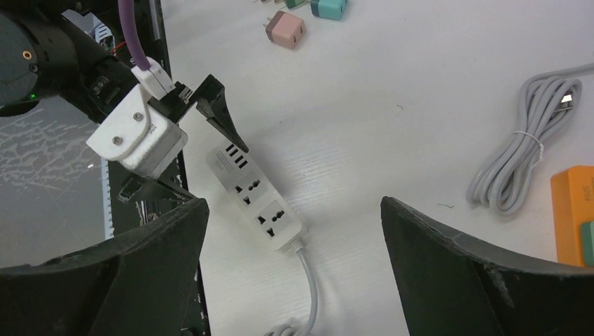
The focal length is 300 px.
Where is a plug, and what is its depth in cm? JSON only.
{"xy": [285, 28], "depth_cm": 43.8}
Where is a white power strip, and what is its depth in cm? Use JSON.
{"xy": [258, 199], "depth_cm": 36.1}
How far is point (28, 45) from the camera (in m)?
0.17
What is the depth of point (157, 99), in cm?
19.6
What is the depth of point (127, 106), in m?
0.20
